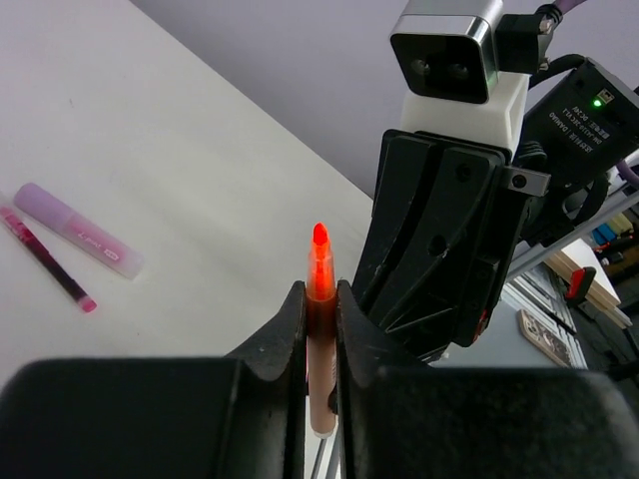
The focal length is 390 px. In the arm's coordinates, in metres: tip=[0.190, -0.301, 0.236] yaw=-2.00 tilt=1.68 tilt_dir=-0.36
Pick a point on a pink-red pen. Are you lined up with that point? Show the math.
Pink-red pen: at (10, 217)
Spot straight below the gripper: (146, 460)
Error right in the picture ~ -0.165 m
Error up in the picture ~ 0.152 m
Picture right, in the arm's axes = (cos(yaw), sin(yaw)) = (cos(-2.00), sin(-2.00)) = (-0.416, -0.909)
Picture up, in the arm's axes = (-sin(yaw), cos(yaw)) = (0.909, -0.416)
Move = error right * picture right + error up * picture up = -0.165 * (-0.416, -0.909) + 0.152 * (0.909, -0.416) = (0.207, 0.087) m
New position = tip + move = (0.190, -0.301) + (0.207, 0.087) = (0.397, -0.214) m
Length of the move = sqrt(0.207**2 + 0.087**2) = 0.225 m
Lined up (within 0.02 m)? 0.225 >= 0.02, so no
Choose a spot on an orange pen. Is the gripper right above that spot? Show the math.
Orange pen: at (320, 286)
Spot straight below the gripper: (146, 460)
Error right in the picture ~ -0.008 m (measured parallel to the ground, though from here the point appears right of the landing spot)
Error up in the picture ~ -0.010 m (measured parallel to the ground, though from here the point appears above the landing spot)
Picture right, in the arm's axes = (cos(yaw), sin(yaw)) = (cos(-2.00), sin(-2.00)) = (-0.416, -0.909)
Picture up, in the arm's axes = (-sin(yaw), cos(yaw)) = (0.909, -0.416)
Move = error right * picture right + error up * picture up = -0.008 * (-0.416, -0.909) + (-0.010) * (0.909, -0.416) = (-0.006, 0.011) m
New position = tip + move = (0.190, -0.301) + (-0.006, 0.011) = (0.184, -0.290) m
Length of the move = sqrt((-0.006)**2 + 0.011**2) = 0.013 m
Lined up (within 0.02 m)? 0.013 < 0.02, so yes
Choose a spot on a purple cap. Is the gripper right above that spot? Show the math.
Purple cap: at (38, 204)
Spot straight below the gripper: (146, 460)
Error right in the picture ~ -0.153 m
Error up in the picture ~ 0.166 m
Picture right, in the arm's axes = (cos(yaw), sin(yaw)) = (cos(-2.00), sin(-2.00)) = (-0.416, -0.909)
Picture up, in the arm's axes = (-sin(yaw), cos(yaw)) = (0.909, -0.416)
Move = error right * picture right + error up * picture up = -0.153 * (-0.416, -0.909) + 0.166 * (0.909, -0.416) = (0.215, 0.070) m
New position = tip + move = (0.190, -0.301) + (0.215, 0.070) = (0.405, -0.231) m
Length of the move = sqrt(0.215**2 + 0.070**2) = 0.226 m
Lined up (within 0.02 m)? 0.226 >= 0.02, so no
